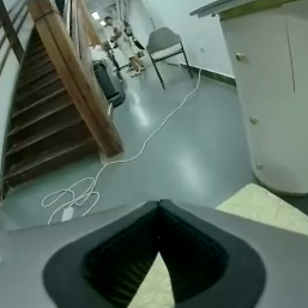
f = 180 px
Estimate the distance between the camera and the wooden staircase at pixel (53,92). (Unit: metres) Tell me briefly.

Close to 1.9 meters.

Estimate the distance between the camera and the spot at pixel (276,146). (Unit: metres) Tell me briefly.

Close to 0.5 meters.

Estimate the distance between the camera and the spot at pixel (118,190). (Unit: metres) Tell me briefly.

Close to 1.1 meters.

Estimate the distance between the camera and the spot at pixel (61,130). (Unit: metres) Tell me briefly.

Close to 1.6 meters.

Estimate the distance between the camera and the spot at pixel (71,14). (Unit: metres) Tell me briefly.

Close to 1.5 meters.

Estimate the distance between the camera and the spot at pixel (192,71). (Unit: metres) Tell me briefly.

Close to 2.5 meters.

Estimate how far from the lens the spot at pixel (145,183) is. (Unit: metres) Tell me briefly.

Depth: 1.1 meters.

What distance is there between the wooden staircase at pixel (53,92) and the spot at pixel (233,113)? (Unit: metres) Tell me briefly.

Best guess: 2.0 meters.

